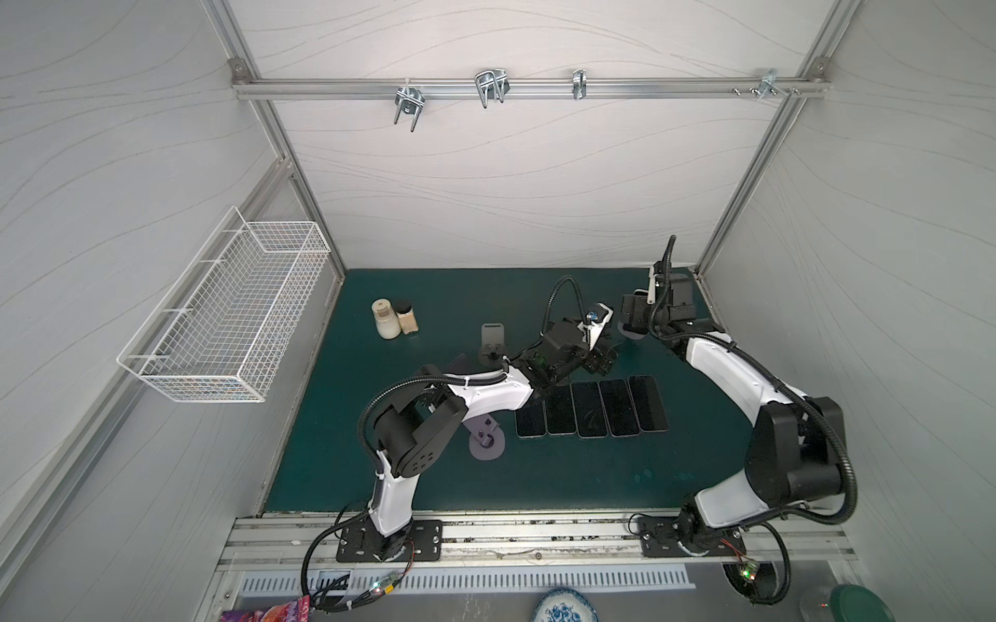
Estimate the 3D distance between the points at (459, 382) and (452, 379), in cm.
1.2
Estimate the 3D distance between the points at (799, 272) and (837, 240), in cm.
11.3
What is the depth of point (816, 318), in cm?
82.6
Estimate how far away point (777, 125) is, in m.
0.899
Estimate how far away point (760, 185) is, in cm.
100.8
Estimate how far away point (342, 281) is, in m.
1.238
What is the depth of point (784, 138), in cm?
91.7
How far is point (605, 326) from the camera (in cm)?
75.5
